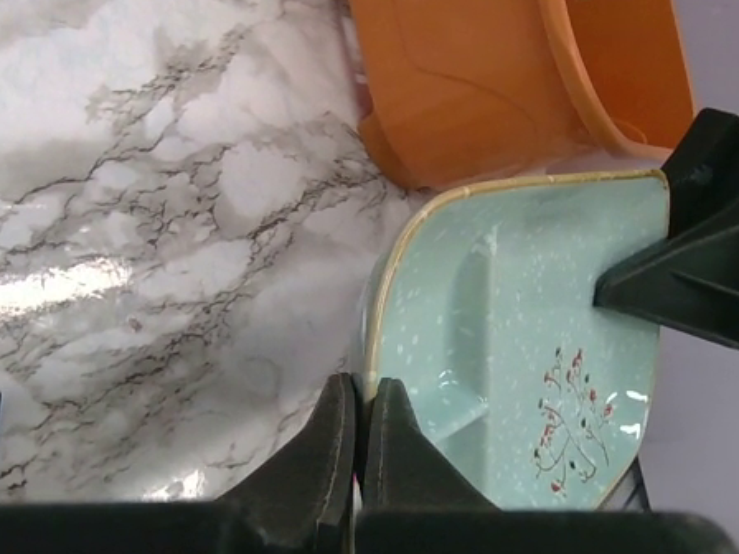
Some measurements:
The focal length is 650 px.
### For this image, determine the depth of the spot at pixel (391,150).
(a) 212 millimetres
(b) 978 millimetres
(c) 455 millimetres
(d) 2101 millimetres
(c) 455 millimetres

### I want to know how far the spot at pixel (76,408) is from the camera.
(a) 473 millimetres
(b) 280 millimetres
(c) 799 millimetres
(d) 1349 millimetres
(b) 280 millimetres

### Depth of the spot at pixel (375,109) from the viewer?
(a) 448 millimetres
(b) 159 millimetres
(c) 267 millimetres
(a) 448 millimetres

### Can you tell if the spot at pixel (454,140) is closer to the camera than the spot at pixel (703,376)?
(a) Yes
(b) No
(a) Yes

